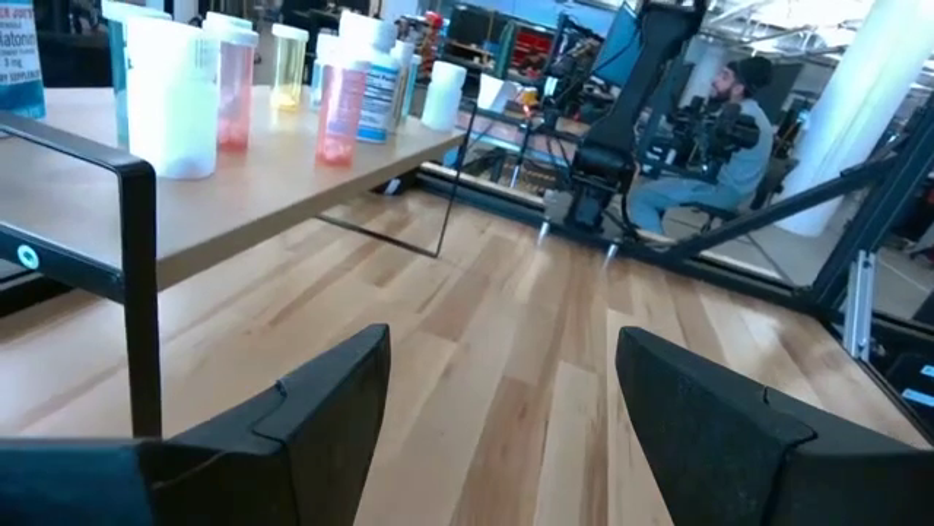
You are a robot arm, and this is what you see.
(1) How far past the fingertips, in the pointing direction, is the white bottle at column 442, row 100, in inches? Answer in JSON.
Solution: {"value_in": 15.4}
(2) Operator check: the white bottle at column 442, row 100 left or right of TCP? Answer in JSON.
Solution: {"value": "left"}
